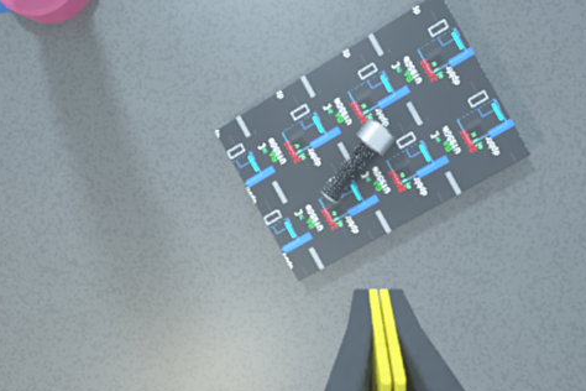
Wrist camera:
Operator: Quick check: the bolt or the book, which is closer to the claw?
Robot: The bolt.
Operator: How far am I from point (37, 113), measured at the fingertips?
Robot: 0.409 metres.
